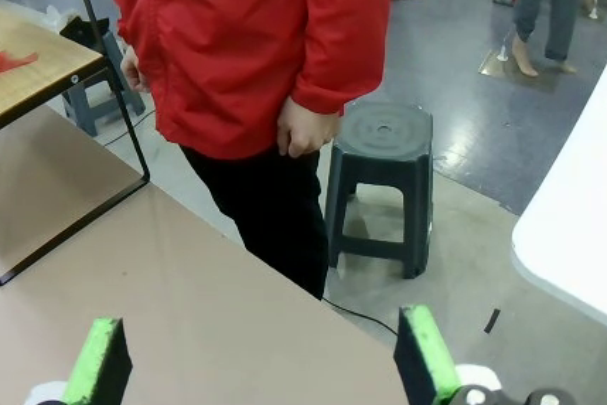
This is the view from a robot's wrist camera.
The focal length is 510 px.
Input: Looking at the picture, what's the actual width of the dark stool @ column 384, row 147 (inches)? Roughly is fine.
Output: 11 in
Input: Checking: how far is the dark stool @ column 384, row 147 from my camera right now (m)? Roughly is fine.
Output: Close to 1.27 m.
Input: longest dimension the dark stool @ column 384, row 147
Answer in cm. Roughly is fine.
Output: Probably 43 cm.
